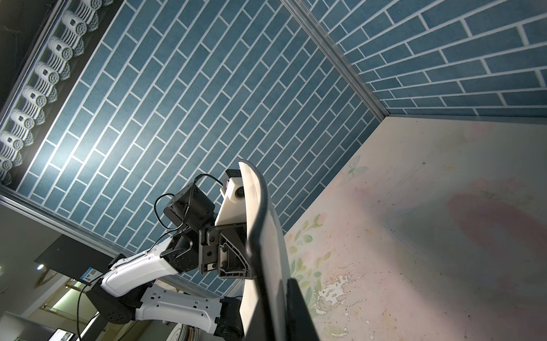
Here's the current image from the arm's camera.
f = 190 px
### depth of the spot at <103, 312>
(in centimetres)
The depth at the spot at <103, 312> is 43.6 centimeters.

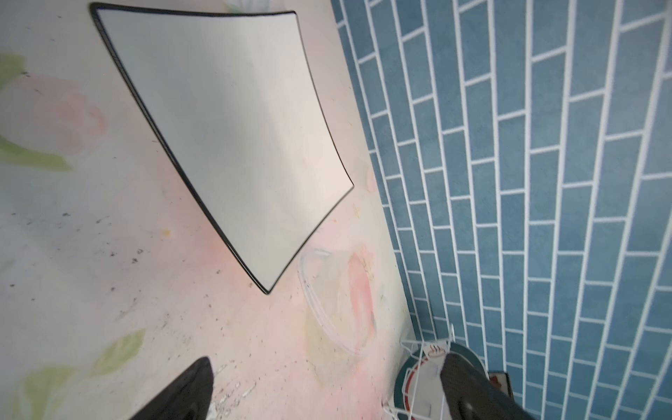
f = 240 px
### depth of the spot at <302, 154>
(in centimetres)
The depth at the spot at <302, 154> is 30.9 centimeters.

